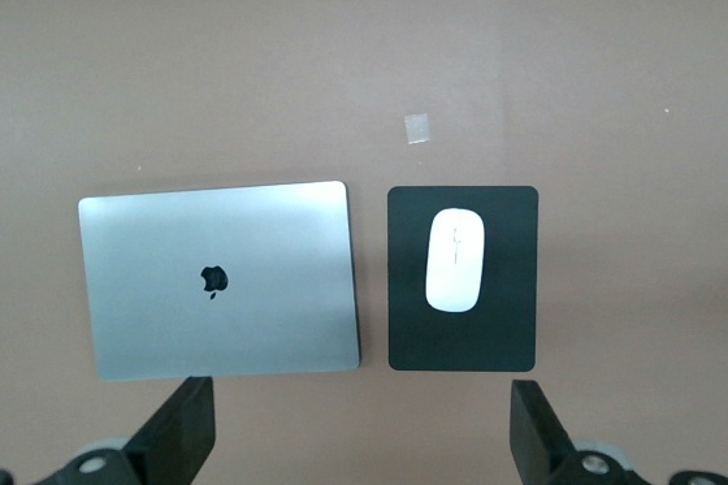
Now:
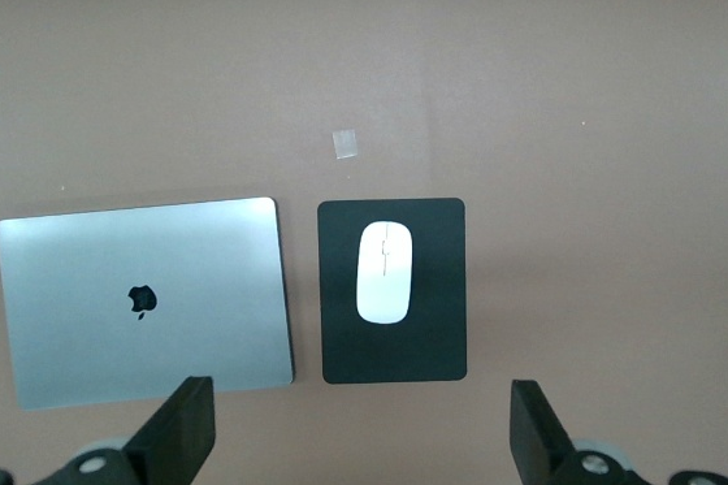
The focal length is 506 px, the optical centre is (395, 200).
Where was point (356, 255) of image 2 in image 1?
[427, 242]
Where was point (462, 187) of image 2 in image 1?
[536, 175]
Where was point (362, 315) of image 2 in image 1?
[430, 302]
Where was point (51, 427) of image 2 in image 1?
[127, 398]
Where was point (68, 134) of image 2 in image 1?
[144, 115]
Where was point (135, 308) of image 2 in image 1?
[207, 288]
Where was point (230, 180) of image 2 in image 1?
[301, 163]
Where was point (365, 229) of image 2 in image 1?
[436, 216]
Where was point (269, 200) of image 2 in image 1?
[340, 184]
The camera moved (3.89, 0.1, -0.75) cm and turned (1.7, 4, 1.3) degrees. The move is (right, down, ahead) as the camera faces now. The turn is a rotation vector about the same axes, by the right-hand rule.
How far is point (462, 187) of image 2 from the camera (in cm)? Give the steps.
Same point in image 1: (536, 175)
Lens distortion: small
With the camera's turn undone = (536, 175) rotated by (-1.7, -4, -1.3) degrees = (498, 188)
Disparity in x = 498 - 462 = 36 px
Pixels from centre = 498 - 395 = 103 px
Depth = (focal length * move right - pixels from centre * move ahead) / disparity = (506 * 3.89 - 103 * (-0.75)) / 36 = (1968.34 - (-77.25)) / 36 = 2045.59 / 36 = 56.8 cm
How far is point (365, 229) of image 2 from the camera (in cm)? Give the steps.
Same point in image 1: (436, 216)
Lens distortion: small
With the camera's turn undone = (436, 216) rotated by (-1.7, -4, -1.3) degrees = (401, 230)
Disparity in x = 401 - 365 = 36 px
Pixels from centre = 401 - 395 = 6 px
Depth = (focal length * move right - pixels from centre * move ahead) / disparity = (506 * 3.89 - 6 * (-0.75)) / 36 = (1968.34 - (-4.5)) / 36 = 1972.84 / 36 = 54.8 cm
